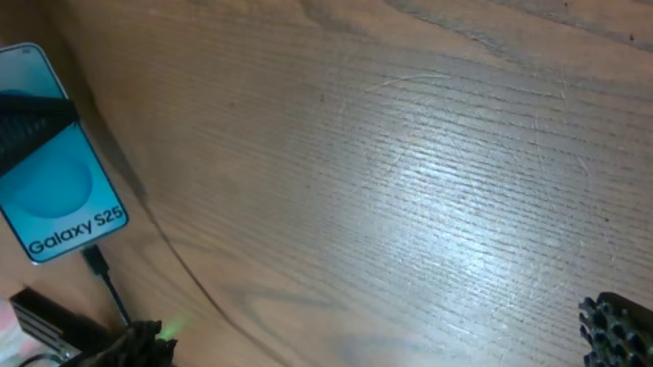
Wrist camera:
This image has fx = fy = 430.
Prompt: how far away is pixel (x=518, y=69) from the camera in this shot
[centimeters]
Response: 17.7cm

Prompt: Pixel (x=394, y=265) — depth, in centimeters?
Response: 25.6cm

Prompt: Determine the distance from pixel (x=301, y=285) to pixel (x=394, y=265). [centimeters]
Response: 8.0cm

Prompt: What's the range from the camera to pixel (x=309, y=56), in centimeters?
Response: 22.6cm

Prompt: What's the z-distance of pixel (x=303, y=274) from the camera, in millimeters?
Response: 300mm

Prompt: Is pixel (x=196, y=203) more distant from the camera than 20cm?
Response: Yes

